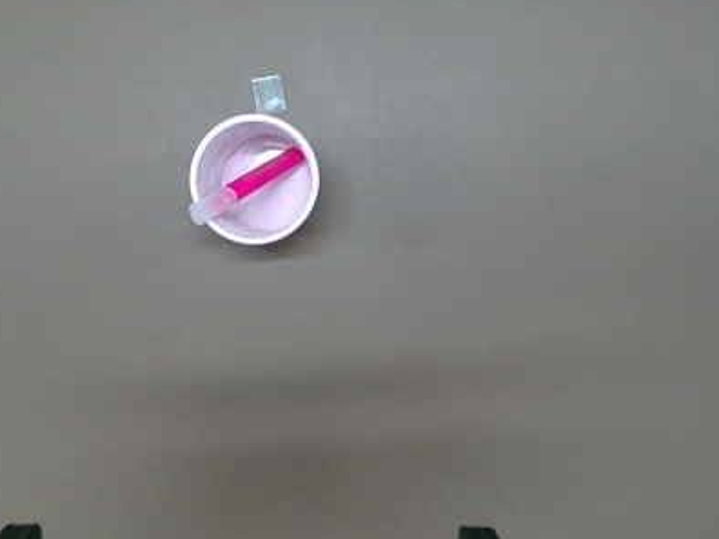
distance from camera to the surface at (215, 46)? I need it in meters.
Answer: 0.558
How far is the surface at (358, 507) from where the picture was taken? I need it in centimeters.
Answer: 60.9
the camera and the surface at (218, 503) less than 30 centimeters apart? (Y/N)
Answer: N
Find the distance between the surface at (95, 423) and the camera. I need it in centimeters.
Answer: 59.1
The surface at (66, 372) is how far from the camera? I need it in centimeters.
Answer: 58.5
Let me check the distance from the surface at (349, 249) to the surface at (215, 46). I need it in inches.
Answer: 7.7
